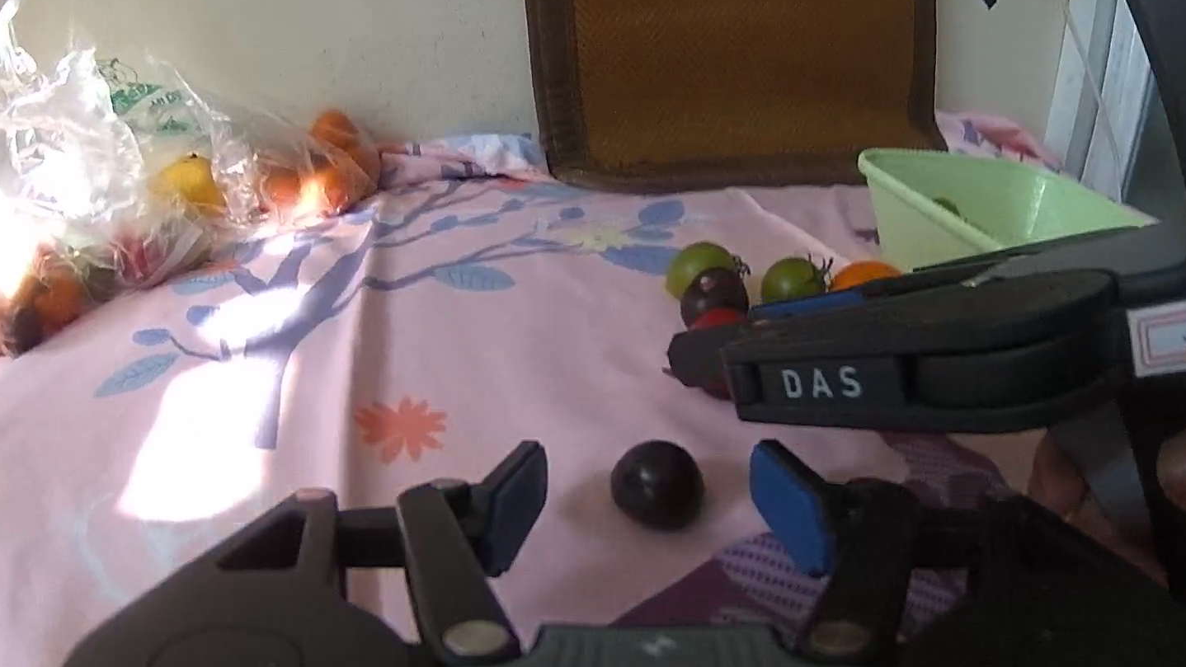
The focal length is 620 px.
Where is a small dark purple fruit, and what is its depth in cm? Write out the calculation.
Pixel: (658, 486)
Opposite edges: (611, 485), (703, 485)
Apparent size = 703 - 611 = 92 px
Physical size ~ 2.4 cm
Distance from the camera = focal length * physical size / apparent size = 620 * 2.4 / 92 = 16.2 cm
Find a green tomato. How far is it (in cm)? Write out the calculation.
Pixel: (796, 278)
Opposite edges: (762, 282), (826, 273)
Apparent size = sqrt((826 - 762)**2 + (282 - 273)**2) = 65 px
Physical size ~ 2.7 cm
Distance from the camera = focal length * physical size / apparent size = 620 * 2.7 / 65 = 25.8 cm
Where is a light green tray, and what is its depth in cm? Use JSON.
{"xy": [1011, 204], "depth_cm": 35.0}
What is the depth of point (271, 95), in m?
0.376
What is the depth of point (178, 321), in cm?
22.6
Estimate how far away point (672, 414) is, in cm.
20.1
